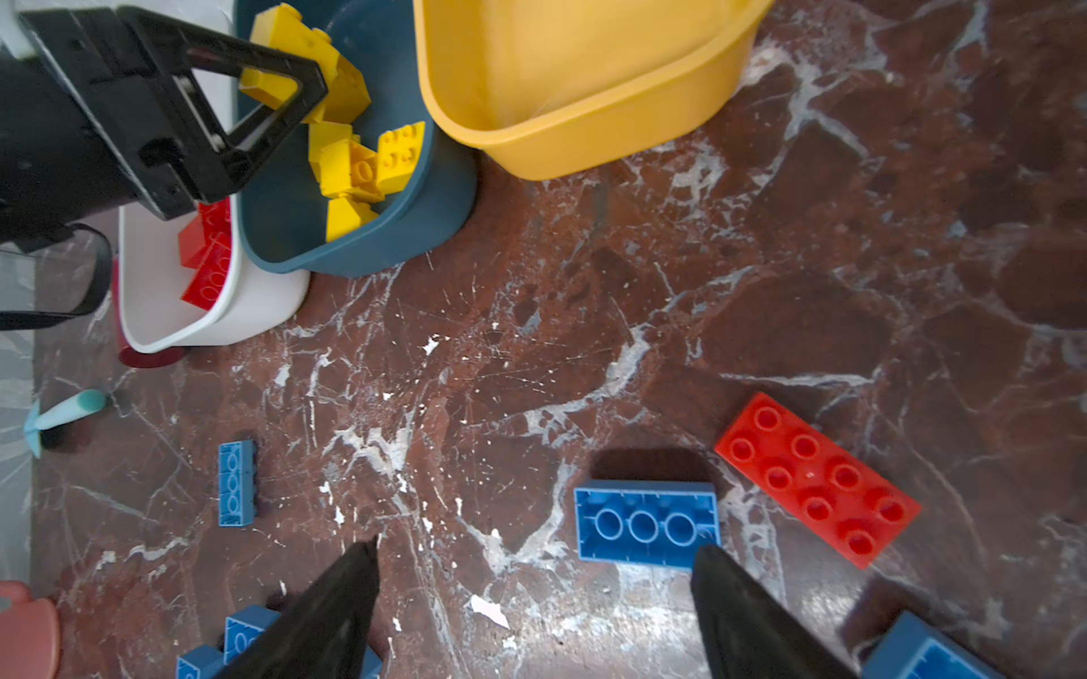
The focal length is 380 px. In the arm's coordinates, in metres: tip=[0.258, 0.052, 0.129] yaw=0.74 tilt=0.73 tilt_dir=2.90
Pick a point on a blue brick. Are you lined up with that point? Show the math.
Blue brick: at (648, 523)
Going straight down, the gripper lands at: (625, 469)
Offset right in the image ≈ 0.014 m
Offset up in the image ≈ -0.019 m
Image right, in the arm's axes = (cos(yaw), sin(yaw)) = (cos(0.74), sin(0.74)) = (0.738, 0.674)
Image up, in the arm's axes = (-sin(yaw), cos(yaw)) = (-0.674, 0.738)
Move = offset right · image right + offset up · image up = 0.014 · (0.738, 0.674) + (-0.019) · (-0.674, 0.738) = (0.023, -0.005) m
Goal = tip + move = (0.258, 0.052) + (0.023, -0.005) = (0.281, 0.047) m
Length of the move = √(0.023² + (-0.005)²) = 0.024 m
Lined up (within 0.02 m)? 0.024 ≥ 0.02, so no
